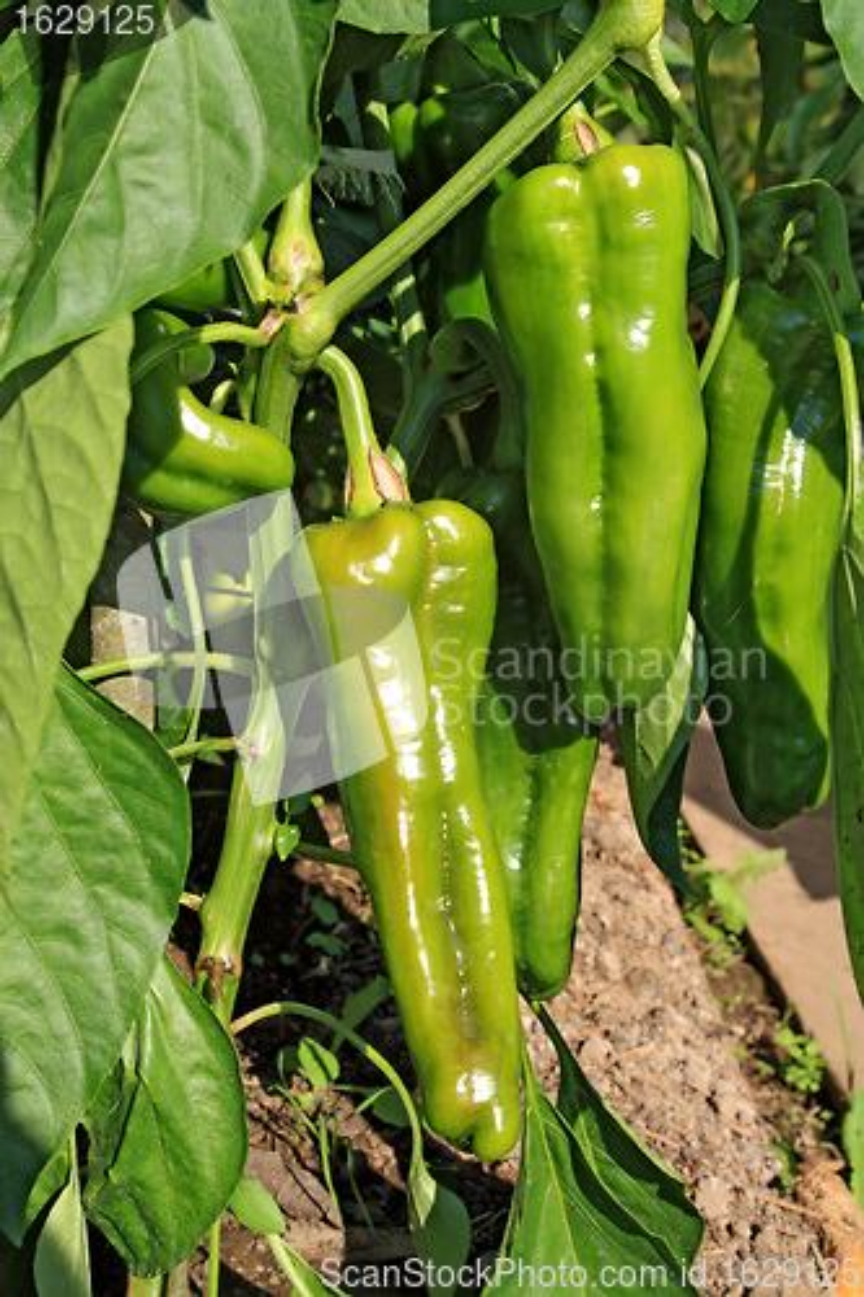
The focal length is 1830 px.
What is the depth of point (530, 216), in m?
0.38
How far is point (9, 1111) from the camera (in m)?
0.36
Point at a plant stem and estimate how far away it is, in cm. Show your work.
Position in the image: (720, 203)
Edges: (657, 35), (704, 385)
Size in the image = √((704 - 657)² + (385 - 35)²) = 353 px
Real size ≈ 7.4 cm
Distance from the camera = focal length · real size / size in the image = 1830 · 7.4 / 353 = 38.4 cm
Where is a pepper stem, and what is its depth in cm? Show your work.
Position in the image: (359, 442)
Edges: (336, 348), (377, 509)
Size in the image = √((377 - 336)² + (509 - 348)²) = 166 px
Real size ≈ 3.6 cm
Distance from the camera = focal length · real size / size in the image = 1830 · 3.6 / 166 = 39.7 cm
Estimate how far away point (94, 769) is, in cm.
37.5
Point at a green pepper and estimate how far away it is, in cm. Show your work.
Position in the image: (429, 808)
Edges: (393, 507), (481, 1155)
Size in the image = √((481 - 393)² + (1155 - 507)²) = 654 px
Real size ≈ 14.4 cm
Distance from the camera = focal length · real size / size in the image = 1830 · 14.4 / 654 = 40.3 cm
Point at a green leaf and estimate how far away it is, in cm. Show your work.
Position in the image: (167, 1129)
Edges: (146, 1272), (169, 961)
Size in the image = √((169 - 146)² + (1272 - 961)²) = 312 px
Real size ≈ 7.1 cm
Distance from the camera = focal length · real size / size in the image = 1830 · 7.1 / 312 = 41.6 cm
